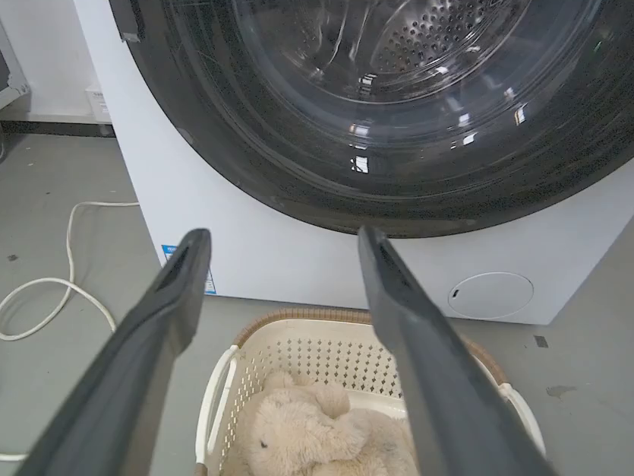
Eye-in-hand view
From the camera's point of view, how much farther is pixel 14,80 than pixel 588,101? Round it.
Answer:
59 cm
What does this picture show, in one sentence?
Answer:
A two-fingered gripper is held above a cream basket with a plush toy in it, in front of a white front-loading washing machine.
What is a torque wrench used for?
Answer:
It tightens nuts and bolts to a chosen amount of turning force.
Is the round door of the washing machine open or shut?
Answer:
The washing machine's door is shut.
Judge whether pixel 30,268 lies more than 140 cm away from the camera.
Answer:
No
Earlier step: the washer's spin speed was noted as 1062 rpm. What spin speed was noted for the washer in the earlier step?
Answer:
1062 rpm
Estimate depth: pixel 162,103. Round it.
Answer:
35 cm
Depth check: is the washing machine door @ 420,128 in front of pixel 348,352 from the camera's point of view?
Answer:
Yes
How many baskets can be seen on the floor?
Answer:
Just one
